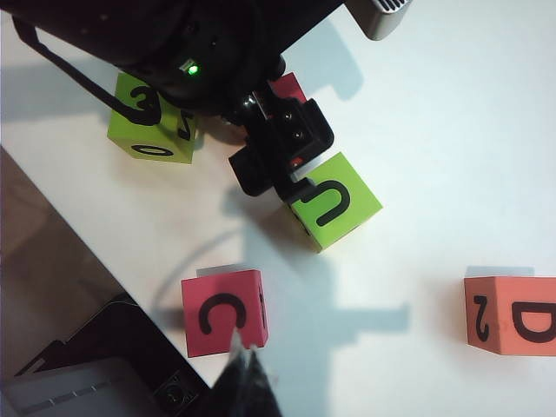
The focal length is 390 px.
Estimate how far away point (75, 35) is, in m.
0.134
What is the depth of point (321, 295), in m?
0.313
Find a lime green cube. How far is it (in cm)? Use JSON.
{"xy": [167, 141], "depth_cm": 28.8}
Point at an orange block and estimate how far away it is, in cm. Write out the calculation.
Pixel: (510, 310)
Edge pixels: (509, 276), (509, 354)
Span in the image = 354 − 276 = 78 px
Actual span ≈ 4.9 cm
Distance = focal length × actual span ÷ span in the image = 390 × 4.9 ÷ 78 = 24.5 cm
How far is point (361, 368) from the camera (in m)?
0.302
